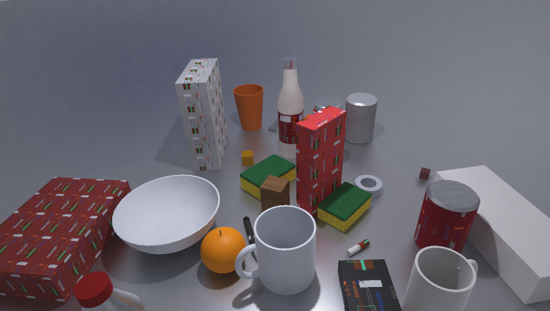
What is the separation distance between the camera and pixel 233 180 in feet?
2.42

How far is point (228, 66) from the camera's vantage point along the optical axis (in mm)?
1405

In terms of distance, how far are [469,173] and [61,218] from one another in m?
0.73

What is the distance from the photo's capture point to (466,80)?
116.2 centimetres

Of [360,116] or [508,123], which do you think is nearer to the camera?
[360,116]

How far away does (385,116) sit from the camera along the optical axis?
0.96m

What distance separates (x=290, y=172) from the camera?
708mm

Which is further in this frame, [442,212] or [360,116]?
[360,116]

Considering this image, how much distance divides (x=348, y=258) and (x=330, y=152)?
0.18 m

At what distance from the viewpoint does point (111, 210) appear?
601mm

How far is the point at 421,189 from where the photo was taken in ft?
2.24

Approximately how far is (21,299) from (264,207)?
15.98 inches

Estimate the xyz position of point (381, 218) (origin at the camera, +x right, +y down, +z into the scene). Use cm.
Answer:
(19.7, 11.6, 62.1)

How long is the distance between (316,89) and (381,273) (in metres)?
0.78

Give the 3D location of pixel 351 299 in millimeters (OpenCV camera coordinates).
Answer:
(104, 195, 455)

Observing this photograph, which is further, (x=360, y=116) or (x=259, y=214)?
(x=360, y=116)

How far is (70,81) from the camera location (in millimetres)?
1326
